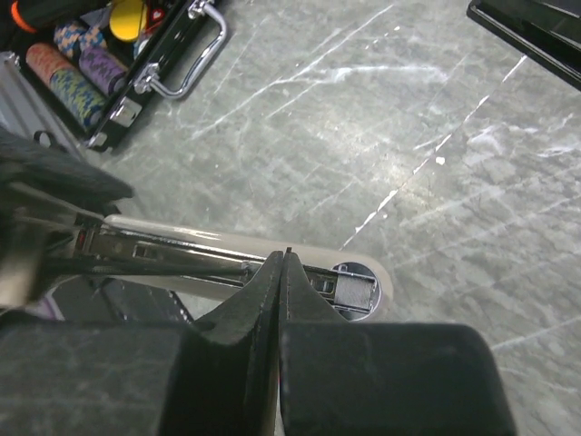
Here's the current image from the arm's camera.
Can you tell how much farther the camera is from the spot at pixel (78, 31) than from the spot at pixel (489, 230), in m? Number only.
0.155
Find the distance between the spot at pixel (358, 173) and the camera. Report lengths in m. Number only.
0.304
Kindly provide the distance between the spot at pixel (78, 31) and the spot at pixel (358, 173). Report lengths in m. Number only.
0.374
Which is nearest the camera out of the spot at pixel (127, 138) and the spot at pixel (473, 245)?
spot at pixel (473, 245)
Give me the depth of the spot at pixel (456, 156). Report lengths in m. Number only.
0.277
dist the spot at pixel (473, 245) to the spot at pixel (127, 138), in m? Number only.
0.377
So is the spot at pixel (469, 95) further from the camera than 0.4 m, would you say?
No.
